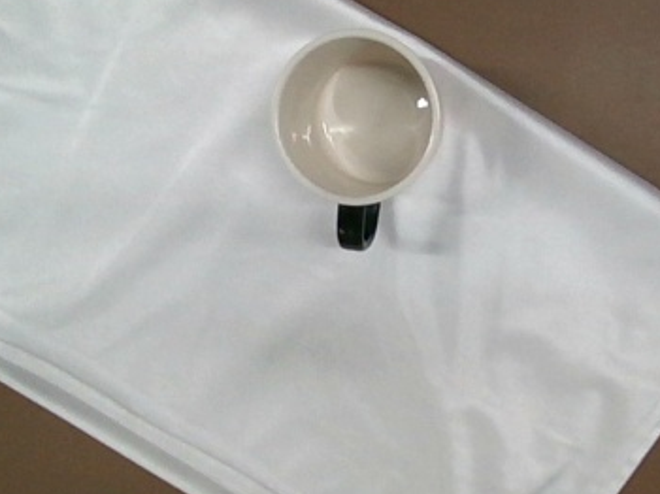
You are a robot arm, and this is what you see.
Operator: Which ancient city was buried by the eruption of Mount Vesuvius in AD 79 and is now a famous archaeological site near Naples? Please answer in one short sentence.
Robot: The city was Pompeii.
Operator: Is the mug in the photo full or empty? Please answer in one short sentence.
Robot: The mug is empty.
Operator: From the camera, how far is the white mug seen at x=357, y=115? Use a full sentence.
Robot: The depth of the white mug seen at x=357, y=115 is 0.483 m.
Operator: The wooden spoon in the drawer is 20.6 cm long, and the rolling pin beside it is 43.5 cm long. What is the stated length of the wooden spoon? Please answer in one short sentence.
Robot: The wooden spoon is 20.6 cm long.
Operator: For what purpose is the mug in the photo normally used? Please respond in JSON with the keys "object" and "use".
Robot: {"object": "mug", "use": "holding and drinking beverages"}
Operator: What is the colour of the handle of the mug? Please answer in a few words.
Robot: The handle is black.
